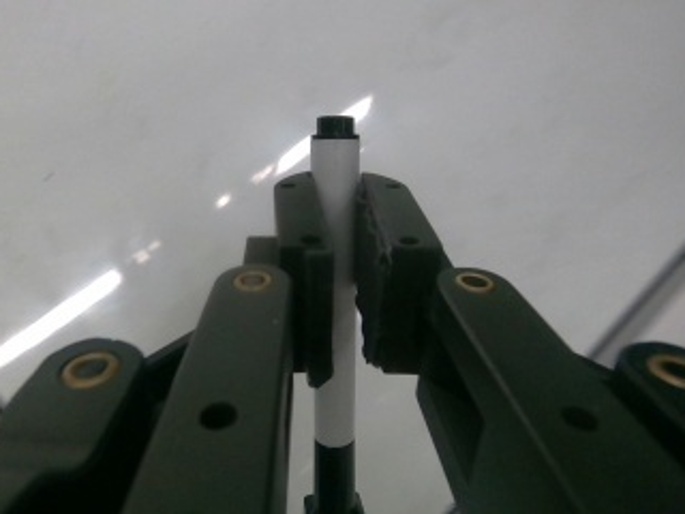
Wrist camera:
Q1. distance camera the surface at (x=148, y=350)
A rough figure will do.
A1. approx. 14 centimeters

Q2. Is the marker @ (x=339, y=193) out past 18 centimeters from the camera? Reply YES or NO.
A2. NO

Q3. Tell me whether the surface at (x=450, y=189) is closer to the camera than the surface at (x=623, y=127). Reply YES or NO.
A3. YES

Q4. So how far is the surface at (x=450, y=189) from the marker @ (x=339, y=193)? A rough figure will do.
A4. approx. 9 centimeters

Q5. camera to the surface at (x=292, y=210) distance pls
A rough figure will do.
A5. approx. 10 centimeters

